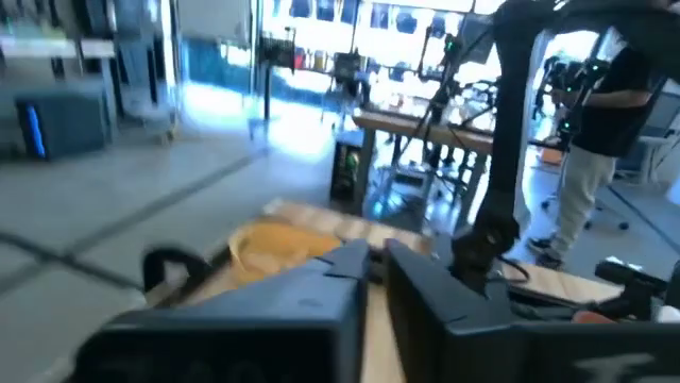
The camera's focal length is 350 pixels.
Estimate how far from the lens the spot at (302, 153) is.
355.7 centimetres

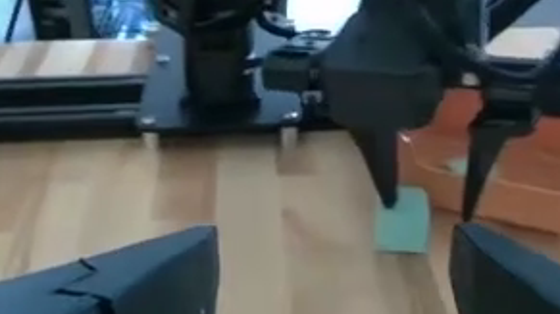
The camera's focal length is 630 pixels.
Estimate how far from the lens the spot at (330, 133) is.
50.1 centimetres

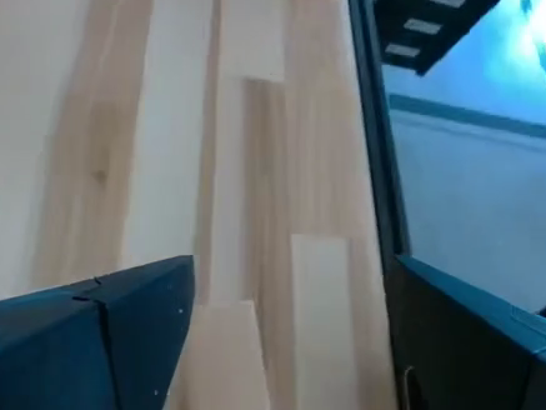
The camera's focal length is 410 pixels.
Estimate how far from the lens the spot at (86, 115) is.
21.1 centimetres

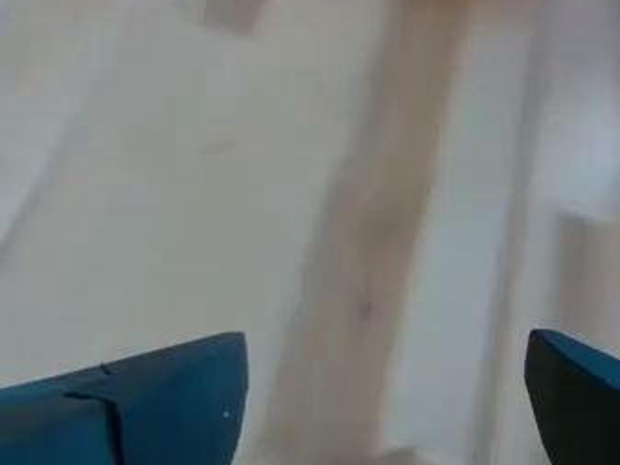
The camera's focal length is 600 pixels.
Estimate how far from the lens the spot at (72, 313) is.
18.9 centimetres

